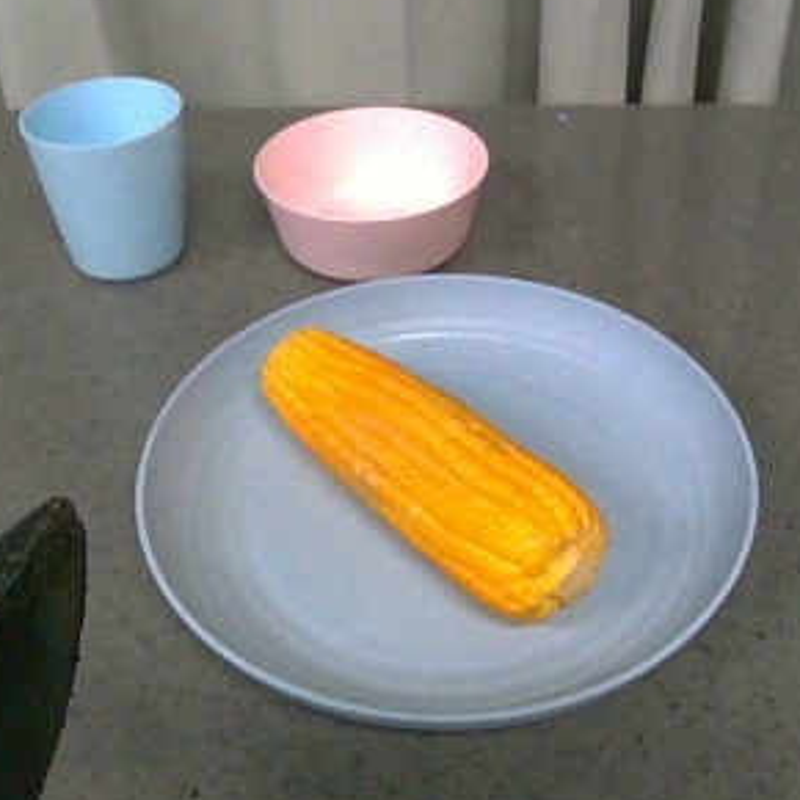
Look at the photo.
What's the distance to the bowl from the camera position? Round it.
About 61 cm.
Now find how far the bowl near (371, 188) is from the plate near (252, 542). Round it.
About 26 cm.
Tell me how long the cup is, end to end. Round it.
About 10 cm.
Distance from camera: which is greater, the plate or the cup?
The cup.
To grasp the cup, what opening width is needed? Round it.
About 7 cm.
